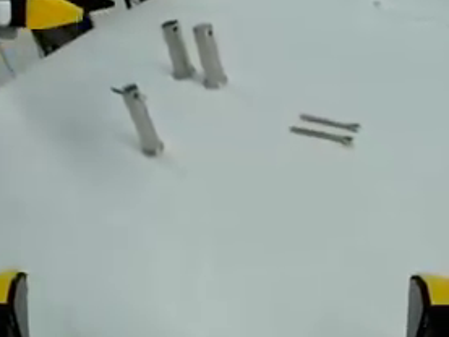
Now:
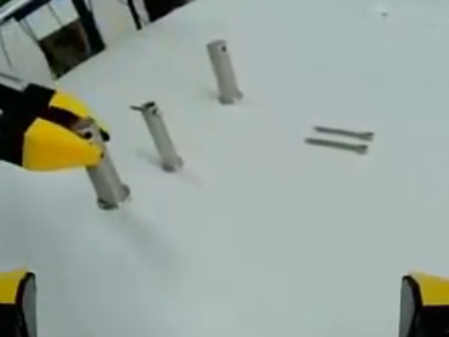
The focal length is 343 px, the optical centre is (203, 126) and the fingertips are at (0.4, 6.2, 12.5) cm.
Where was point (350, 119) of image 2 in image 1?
[337, 110]
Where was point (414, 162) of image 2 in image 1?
[401, 158]
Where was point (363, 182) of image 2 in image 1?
[348, 175]
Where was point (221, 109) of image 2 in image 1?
[205, 93]
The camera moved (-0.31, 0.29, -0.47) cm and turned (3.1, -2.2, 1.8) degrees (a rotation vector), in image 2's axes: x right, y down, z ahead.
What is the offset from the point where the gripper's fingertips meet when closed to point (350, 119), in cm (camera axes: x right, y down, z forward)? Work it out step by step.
Match in image 1: (337, 110)
Lens distortion: too large to triangulate
Depth by eye ≈ 28.4 cm
Right of the camera ≈ 13.0 cm
Down from the camera ≈ -0.6 cm
From the fingertips = (right, down, depth) − fingertips = (13.0, -0.6, 28.4) − (0.4, 6.2, 12.5) = (12.6, -6.8, 15.9) cm
Would the fingertips close on that exact spot? no
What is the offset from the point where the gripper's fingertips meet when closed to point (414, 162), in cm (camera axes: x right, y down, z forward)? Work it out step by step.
Match in image 1: (401, 158)
Lens distortion: too large to triangulate
Depth by eye ≈ 21.9 cm
Right of the camera ≈ 15.6 cm
Down from the camera ≈ 2.7 cm
From the fingertips = (right, down, depth) − fingertips = (15.6, 2.7, 21.9) − (0.4, 6.2, 12.5) = (15.2, -3.5, 9.4) cm
Would the fingertips close on that exact spot? no
